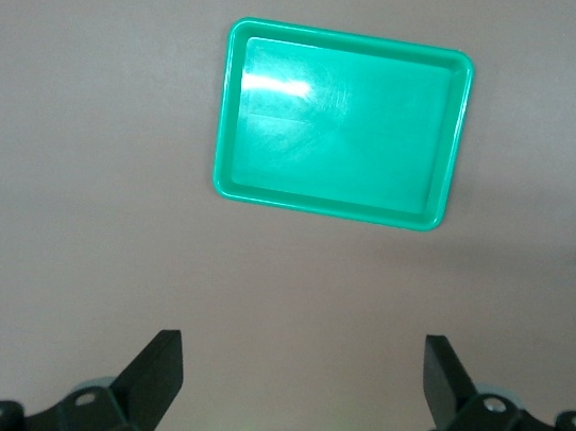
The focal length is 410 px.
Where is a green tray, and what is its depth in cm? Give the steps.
Position in the image: (341, 123)
Endpoints: (222, 106), (458, 143)
Apparent size = √((458 − 222)² + (143 − 106)²) = 239 px
Physical size ≈ 33.5 cm
Distance from the camera = focal length × physical size / apparent size = 410 × 33.5 / 239 = 57.5 cm
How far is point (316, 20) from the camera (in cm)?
57.2
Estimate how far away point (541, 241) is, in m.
0.620
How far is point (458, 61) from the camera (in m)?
0.554
